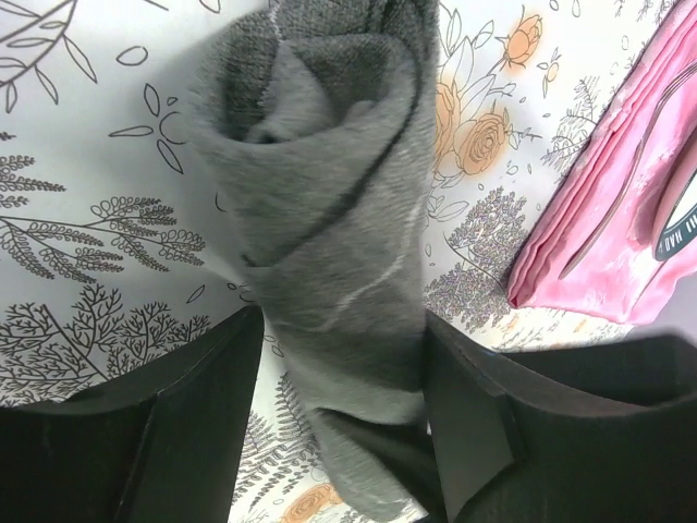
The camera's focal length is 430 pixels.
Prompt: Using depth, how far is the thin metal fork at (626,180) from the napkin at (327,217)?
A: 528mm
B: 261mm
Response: B: 261mm

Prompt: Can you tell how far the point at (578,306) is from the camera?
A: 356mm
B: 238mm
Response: A: 356mm

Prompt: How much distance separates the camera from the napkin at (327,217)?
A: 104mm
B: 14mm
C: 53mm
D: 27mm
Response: A: 104mm

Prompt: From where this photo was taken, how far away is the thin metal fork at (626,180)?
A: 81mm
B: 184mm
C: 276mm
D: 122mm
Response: C: 276mm

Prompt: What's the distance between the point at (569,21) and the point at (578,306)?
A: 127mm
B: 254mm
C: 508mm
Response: B: 254mm

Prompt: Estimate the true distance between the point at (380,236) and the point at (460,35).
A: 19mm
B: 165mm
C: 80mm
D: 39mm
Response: C: 80mm

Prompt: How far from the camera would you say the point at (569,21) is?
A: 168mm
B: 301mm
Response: A: 168mm

